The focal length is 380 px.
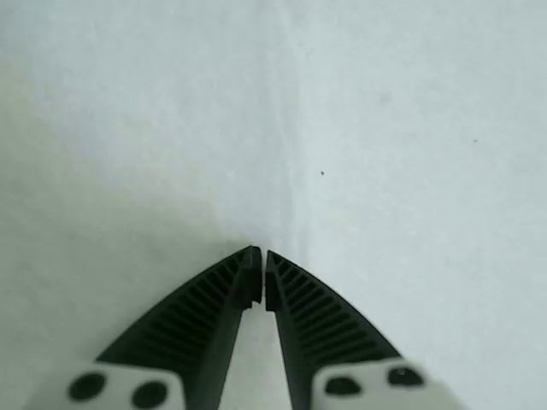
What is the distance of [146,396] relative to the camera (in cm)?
6.9

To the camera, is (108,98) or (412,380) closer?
(412,380)

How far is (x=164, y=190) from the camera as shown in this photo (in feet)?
0.396

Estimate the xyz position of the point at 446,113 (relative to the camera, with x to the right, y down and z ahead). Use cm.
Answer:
(5.8, -3.2, 13.6)

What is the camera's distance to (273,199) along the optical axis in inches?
5.01

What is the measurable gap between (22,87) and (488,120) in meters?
0.152

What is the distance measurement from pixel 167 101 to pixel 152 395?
0.274ft

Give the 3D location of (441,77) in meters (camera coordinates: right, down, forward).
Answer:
(0.055, -0.045, 0.135)

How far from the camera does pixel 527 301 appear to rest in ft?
0.489

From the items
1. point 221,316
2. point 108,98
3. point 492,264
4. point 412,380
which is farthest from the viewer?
point 492,264

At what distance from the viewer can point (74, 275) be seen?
118 millimetres

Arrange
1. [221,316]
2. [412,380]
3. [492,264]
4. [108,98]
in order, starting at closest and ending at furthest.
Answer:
[412,380] < [221,316] < [108,98] < [492,264]

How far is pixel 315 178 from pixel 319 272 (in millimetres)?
32

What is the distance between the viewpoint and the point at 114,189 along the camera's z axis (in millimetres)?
118

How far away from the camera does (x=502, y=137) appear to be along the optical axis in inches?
5.54

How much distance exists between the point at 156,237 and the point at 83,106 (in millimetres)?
44

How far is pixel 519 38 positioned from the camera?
139 mm

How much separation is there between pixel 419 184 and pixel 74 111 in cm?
11.4

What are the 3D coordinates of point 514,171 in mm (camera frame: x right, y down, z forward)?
(86, -13, 143)

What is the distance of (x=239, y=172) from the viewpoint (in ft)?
0.409

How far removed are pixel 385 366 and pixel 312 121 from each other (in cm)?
7.9

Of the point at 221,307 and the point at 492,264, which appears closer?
the point at 221,307
